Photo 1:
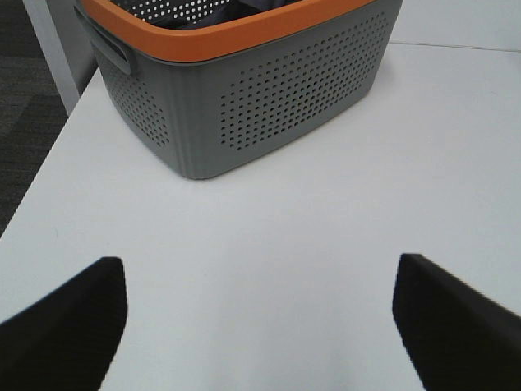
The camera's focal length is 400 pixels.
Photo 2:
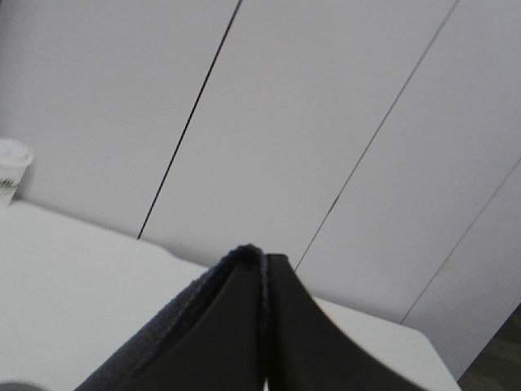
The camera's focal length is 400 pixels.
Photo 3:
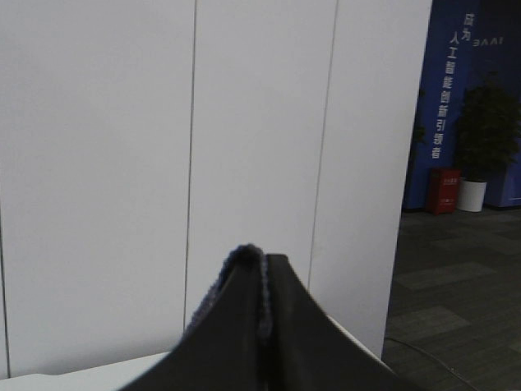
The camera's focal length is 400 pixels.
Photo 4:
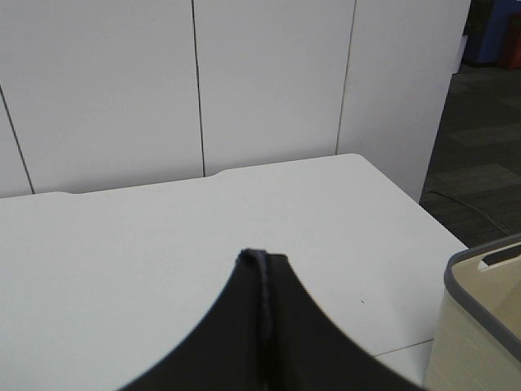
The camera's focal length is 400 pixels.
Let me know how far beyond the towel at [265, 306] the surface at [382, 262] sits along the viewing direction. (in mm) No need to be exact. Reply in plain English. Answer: Roughly 677 mm farther from the camera.
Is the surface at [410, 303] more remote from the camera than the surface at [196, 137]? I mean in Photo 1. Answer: No.
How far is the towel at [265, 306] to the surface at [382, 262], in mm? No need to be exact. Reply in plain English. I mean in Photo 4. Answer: That's roughly 722 mm.
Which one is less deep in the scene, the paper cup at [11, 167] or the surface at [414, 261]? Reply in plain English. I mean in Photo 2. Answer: Looks like the paper cup at [11, 167].
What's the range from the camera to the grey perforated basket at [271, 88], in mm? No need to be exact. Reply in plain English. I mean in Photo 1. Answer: Maybe 414 mm.
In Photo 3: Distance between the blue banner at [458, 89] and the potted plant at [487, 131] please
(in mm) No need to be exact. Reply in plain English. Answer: 607 mm
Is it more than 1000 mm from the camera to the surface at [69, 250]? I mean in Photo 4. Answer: No.
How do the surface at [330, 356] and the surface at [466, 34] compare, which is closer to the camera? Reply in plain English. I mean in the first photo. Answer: The surface at [330, 356] is nearer.
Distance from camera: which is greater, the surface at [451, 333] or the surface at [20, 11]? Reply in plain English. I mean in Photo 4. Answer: Looks like the surface at [20, 11].
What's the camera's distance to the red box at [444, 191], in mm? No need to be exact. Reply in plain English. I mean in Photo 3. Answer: Approximately 4839 mm.
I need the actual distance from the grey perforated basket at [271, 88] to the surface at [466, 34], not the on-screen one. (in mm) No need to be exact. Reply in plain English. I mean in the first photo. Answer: I'd say 505 mm.
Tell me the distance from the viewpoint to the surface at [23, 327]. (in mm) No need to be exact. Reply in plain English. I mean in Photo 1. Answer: Close to 81 mm.
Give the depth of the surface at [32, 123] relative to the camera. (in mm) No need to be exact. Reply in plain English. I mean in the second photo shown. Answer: Somewhere near 851 mm.
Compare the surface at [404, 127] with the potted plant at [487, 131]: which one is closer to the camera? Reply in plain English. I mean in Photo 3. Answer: It looks like the surface at [404, 127] is nearer.
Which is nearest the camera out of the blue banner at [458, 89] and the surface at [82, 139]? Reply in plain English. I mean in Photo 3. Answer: The surface at [82, 139], I think.
